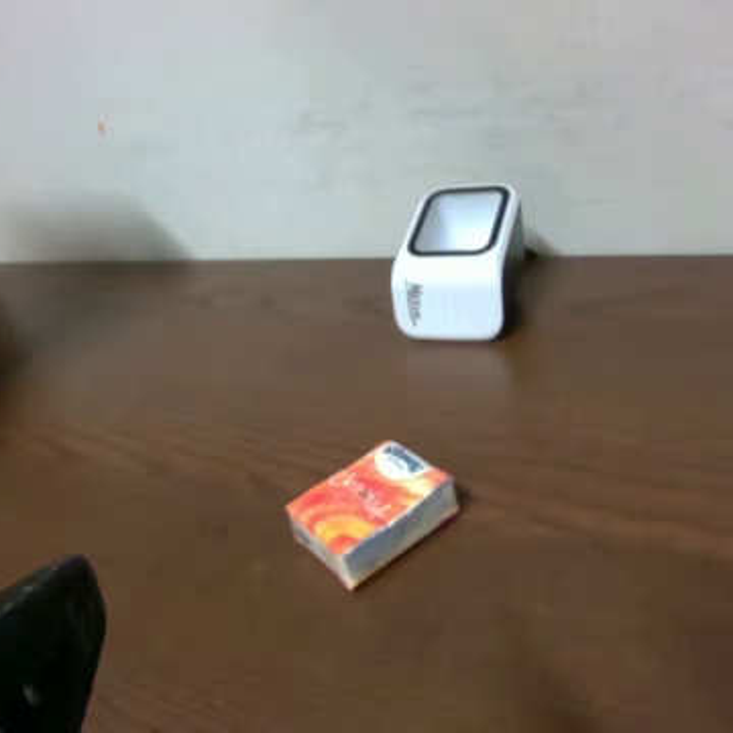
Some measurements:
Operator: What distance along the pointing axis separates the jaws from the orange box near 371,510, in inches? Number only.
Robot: 7.7
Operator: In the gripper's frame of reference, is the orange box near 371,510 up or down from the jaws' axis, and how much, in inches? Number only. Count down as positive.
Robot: 5.1
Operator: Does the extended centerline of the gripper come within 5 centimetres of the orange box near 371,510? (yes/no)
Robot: no
